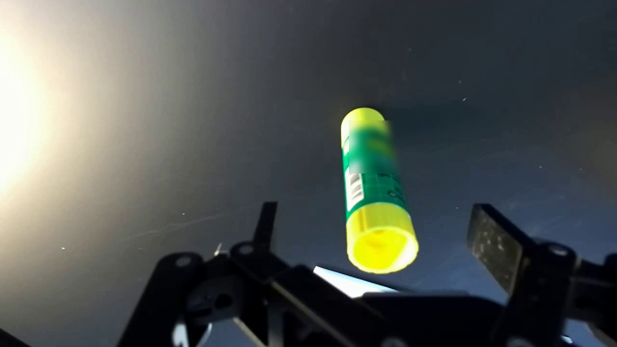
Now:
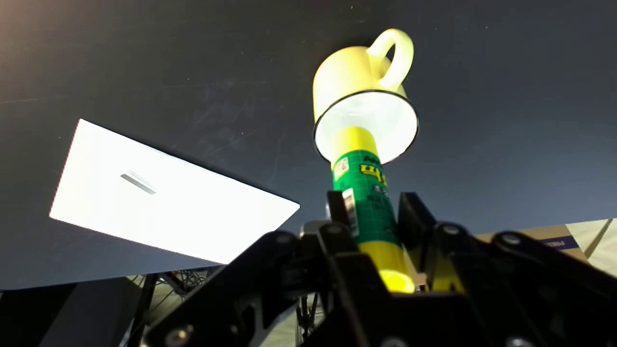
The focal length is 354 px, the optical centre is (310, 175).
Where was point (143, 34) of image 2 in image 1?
[415, 166]
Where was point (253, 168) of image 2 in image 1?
hidden
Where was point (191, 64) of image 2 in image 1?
[465, 190]
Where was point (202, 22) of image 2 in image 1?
[494, 140]
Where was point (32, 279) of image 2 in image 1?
out of view
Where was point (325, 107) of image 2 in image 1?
out of view
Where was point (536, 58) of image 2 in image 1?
out of view
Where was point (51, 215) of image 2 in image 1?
out of view
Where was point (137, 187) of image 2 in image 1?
hidden
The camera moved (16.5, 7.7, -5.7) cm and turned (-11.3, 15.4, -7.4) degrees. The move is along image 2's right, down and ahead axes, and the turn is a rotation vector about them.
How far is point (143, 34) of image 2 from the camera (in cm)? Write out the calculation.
In image 1: (415, 166)
Lens distortion: small
Corrected for the turn = (415, 166) rotated by (11.3, -15.4, 7.4) degrees = (323, 104)
Disparity in x = 323 - 143 = 180 px
Pixels from centre = 323 - 310 = 13 px
Depth = (focal length * move right - pixels from centre * move ahead) / disparity = (354 * 16.5 - 13 * (-5.7)) / 180 = (5841 - (-74.1)) / 180 = 5915.1 / 180 = 32.9 cm
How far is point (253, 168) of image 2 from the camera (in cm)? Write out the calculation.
In image 1: hidden, so can't triangulate
Depth by eye ~ 47.4 cm
